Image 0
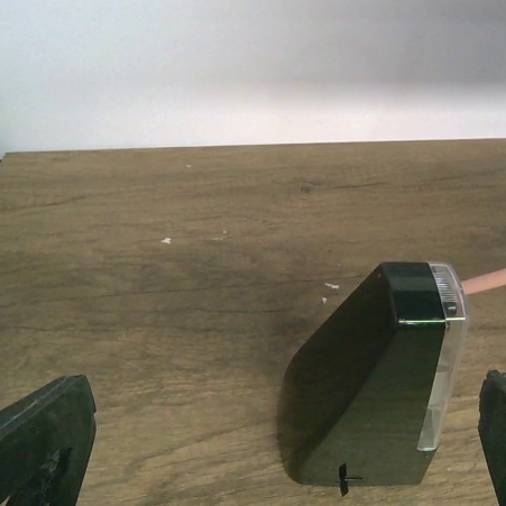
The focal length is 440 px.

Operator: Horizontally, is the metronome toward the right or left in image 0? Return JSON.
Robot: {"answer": "right"}
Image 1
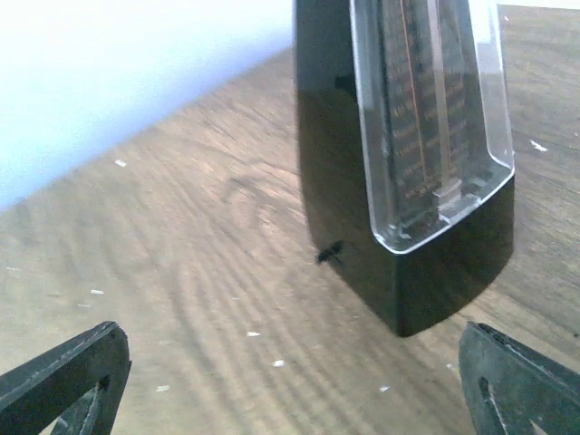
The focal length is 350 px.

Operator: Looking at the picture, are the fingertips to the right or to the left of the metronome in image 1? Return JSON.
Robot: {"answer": "left"}
